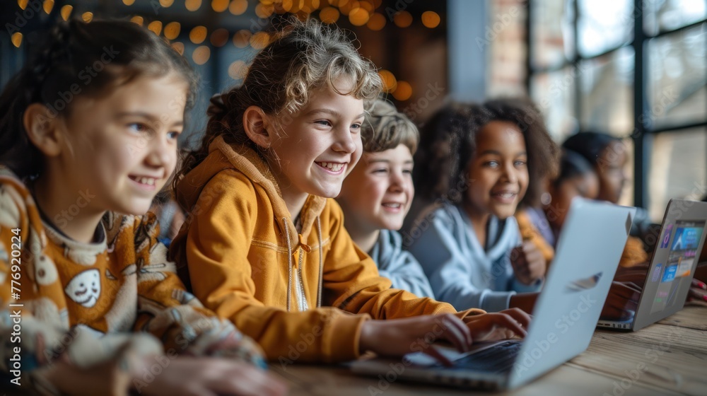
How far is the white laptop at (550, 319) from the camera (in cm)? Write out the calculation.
Edges: (402, 380), (635, 210)
True span ≈ 33.1 cm
Span in the image = √((635 - 402)² + (380 - 210)²) = 288 px
Focal length ≈ 580 px
Depth = focal length × true span / span in the image = 580 × 33.1 / 288 = 66.7 cm
